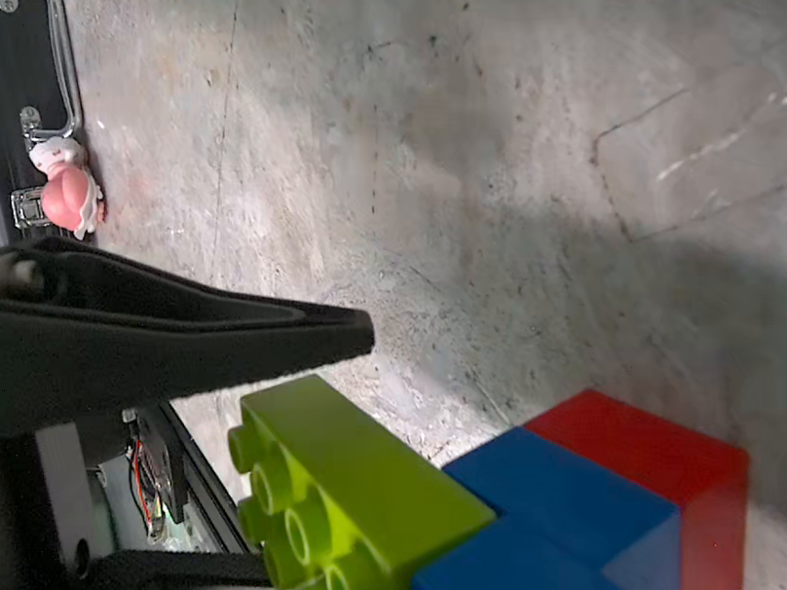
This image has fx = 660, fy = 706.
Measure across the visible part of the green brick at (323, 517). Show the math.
Physical size: about 3.5 cm
Opposite edges: (274, 582), (389, 431)
Size in the image = sqrt((389 - 274)^2 + (582 - 431)^2) = 190 px
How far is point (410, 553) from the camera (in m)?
0.09
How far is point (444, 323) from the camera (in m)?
0.16
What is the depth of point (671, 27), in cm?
10.2
